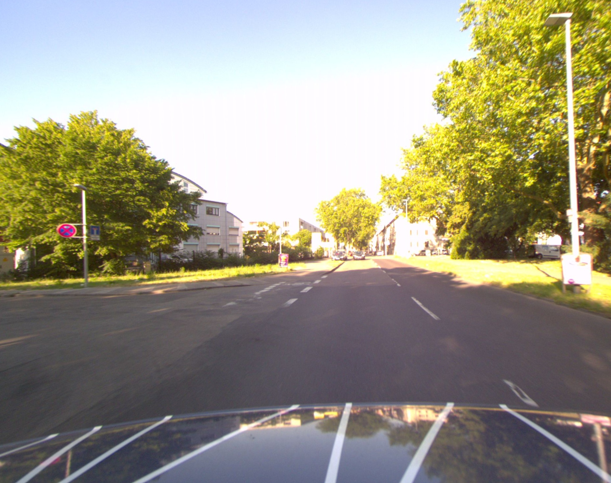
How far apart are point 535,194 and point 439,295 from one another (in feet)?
63.8

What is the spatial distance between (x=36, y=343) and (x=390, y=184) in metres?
44.3

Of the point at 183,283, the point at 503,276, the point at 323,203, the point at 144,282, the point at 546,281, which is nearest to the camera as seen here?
the point at 546,281

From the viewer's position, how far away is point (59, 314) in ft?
32.9

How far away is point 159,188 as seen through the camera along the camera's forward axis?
939 inches

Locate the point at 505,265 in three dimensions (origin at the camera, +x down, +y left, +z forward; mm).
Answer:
(1864, -16018, 21689)

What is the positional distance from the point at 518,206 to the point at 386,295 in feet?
71.9

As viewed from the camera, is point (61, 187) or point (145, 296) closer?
point (145, 296)

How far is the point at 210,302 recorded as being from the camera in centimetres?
1079

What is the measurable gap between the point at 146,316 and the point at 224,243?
48.7 m

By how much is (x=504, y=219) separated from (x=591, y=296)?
18.5 m

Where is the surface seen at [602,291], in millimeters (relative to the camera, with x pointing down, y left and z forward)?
(1546, -9283, 8011)

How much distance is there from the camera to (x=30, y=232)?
2308 cm

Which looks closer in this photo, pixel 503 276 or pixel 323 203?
pixel 503 276

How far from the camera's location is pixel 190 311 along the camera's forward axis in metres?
9.39

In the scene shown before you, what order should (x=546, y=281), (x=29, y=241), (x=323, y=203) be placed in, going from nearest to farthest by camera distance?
(x=546, y=281), (x=29, y=241), (x=323, y=203)

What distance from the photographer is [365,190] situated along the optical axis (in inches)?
2913

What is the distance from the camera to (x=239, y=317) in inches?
321

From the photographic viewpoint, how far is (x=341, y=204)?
70.3 meters

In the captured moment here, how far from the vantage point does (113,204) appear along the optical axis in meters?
23.2

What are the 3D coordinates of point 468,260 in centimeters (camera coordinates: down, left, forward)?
(202, -1782, 3014)

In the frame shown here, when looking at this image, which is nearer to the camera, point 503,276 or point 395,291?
point 395,291

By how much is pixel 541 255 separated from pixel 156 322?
35.5m
